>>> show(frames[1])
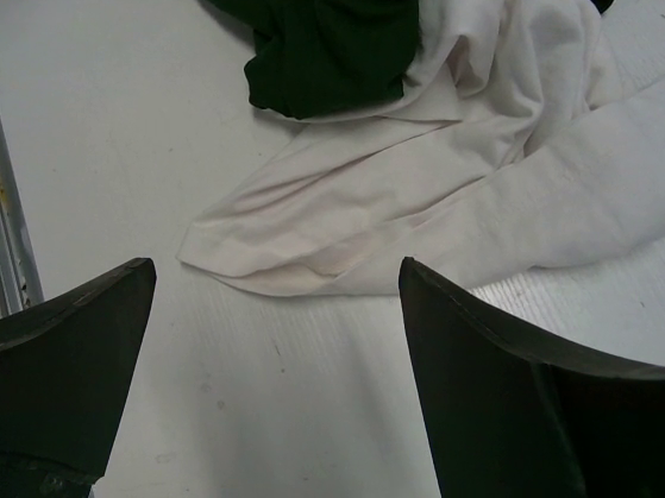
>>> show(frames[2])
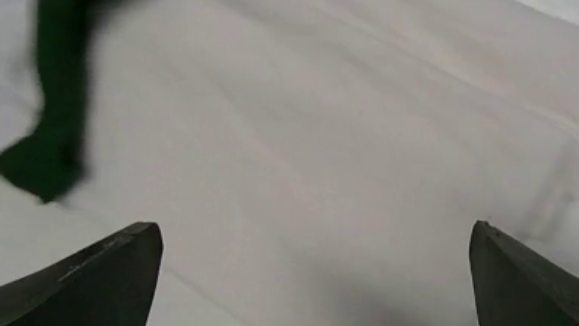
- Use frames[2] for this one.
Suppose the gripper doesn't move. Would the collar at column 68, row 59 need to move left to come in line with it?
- No.
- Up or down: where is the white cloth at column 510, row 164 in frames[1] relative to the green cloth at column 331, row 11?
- Down.
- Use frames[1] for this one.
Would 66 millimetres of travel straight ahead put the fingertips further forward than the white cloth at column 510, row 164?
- No.
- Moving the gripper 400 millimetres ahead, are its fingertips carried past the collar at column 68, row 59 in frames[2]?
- Yes.
